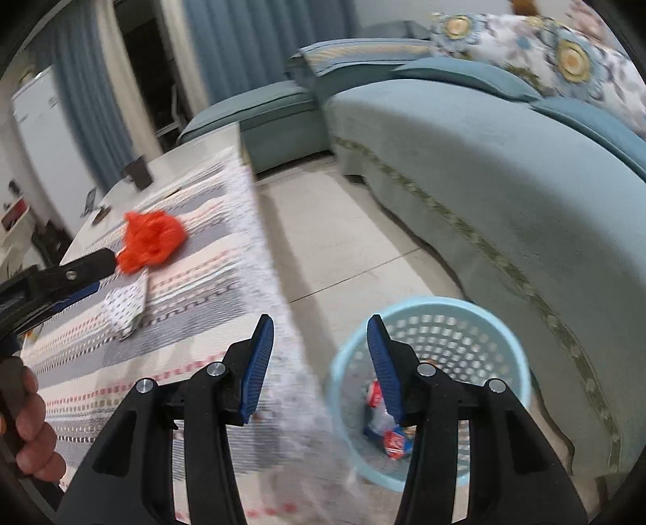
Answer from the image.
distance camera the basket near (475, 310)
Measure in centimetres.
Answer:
The distance from the camera to the basket near (475, 310) is 30.6 cm.
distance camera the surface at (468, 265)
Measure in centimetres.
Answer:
The distance from the camera to the surface at (468, 265) is 52.6 cm.
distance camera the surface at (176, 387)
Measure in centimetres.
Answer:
The distance from the camera to the surface at (176, 387) is 6.9 cm.
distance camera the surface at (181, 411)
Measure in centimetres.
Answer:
The distance from the camera to the surface at (181, 411) is 6.1 cm.
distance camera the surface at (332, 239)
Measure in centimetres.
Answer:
The distance from the camera to the surface at (332, 239) is 85.1 cm.
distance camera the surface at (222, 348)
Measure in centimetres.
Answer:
The distance from the camera to the surface at (222, 348) is 18.0 cm.
